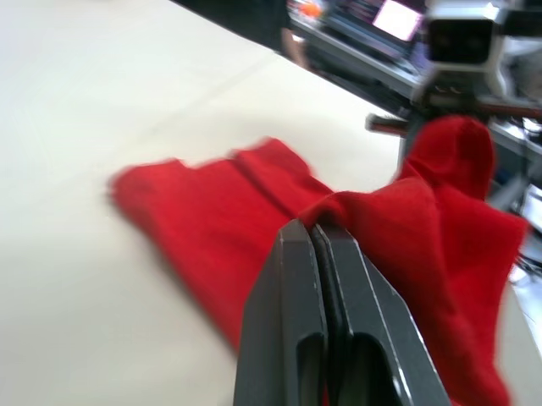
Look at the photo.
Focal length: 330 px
the spot at pixel [348, 268] distance to camera: 2.7 inches
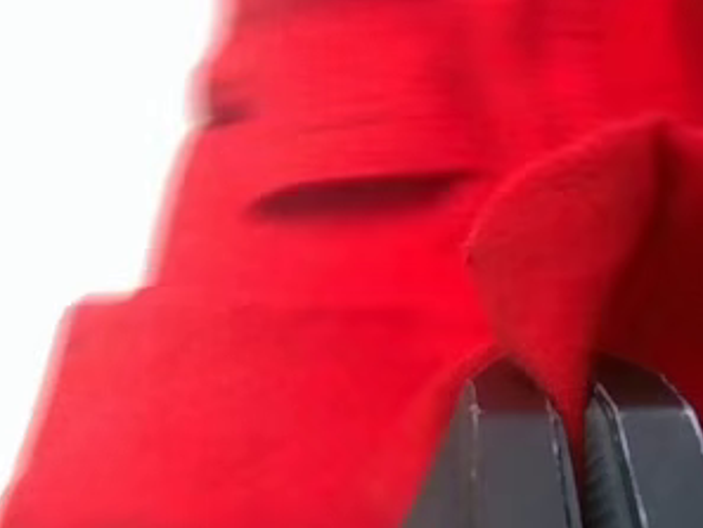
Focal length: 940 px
the spot at pixel [268, 458] distance to camera: 4.7 inches
